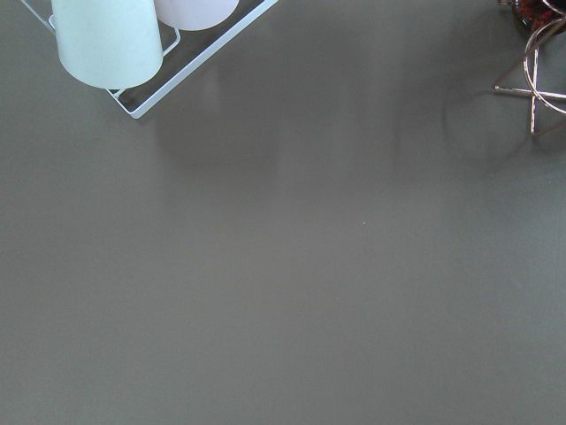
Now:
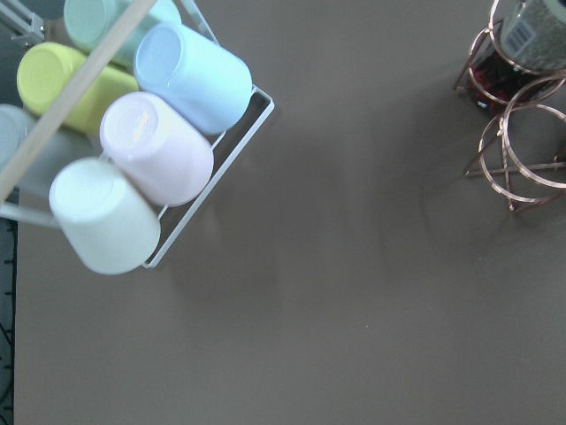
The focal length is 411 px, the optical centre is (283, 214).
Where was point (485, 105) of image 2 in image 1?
[527, 23]
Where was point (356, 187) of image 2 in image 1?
[380, 79]
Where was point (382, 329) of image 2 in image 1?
[378, 230]
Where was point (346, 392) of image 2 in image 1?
[328, 288]
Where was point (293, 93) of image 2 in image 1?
out of view
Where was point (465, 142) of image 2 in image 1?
[499, 59]
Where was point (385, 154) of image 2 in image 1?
[416, 52]
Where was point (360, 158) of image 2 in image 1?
[389, 51]
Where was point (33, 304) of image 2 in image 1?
out of view
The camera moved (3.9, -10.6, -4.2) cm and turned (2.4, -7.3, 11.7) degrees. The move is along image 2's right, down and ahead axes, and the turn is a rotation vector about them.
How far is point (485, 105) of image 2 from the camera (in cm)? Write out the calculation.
Same point in image 1: (527, 23)
Lens distortion: small
Corrected for the turn = (527, 23) rotated by (-2.4, 7.3, -11.7) degrees = (550, -24)
Disparity in y = -24 - 105 = -129 px
Pixels from centre = -24 - 214 = -238 px
Depth = (focal length * move down - pixels from centre * move ahead) / disparity = (411 * (-10.6) - (-238) * (-4.2)) / (-129) = (-4356.6 - 999.6) / (-129) = -5356.2 / (-129) = 41.5 cm
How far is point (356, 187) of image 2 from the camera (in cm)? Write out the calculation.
Same point in image 1: (380, 79)
Lens distortion: small
Corrected for the turn = (380, 79) rotated by (-2.4, 7.3, -11.7) degrees = (406, 71)
Disparity in y = 71 - 187 = -116 px
Pixels from centre = 71 - 214 = -143 px
Depth = (focal length * move down - pixels from centre * move ahead) / disparity = (411 * (-10.6) - (-143) * (-4.2)) / (-116) = (-4356.6 - 600.6) / (-116) = -4957.2 / (-116) = 42.7 cm
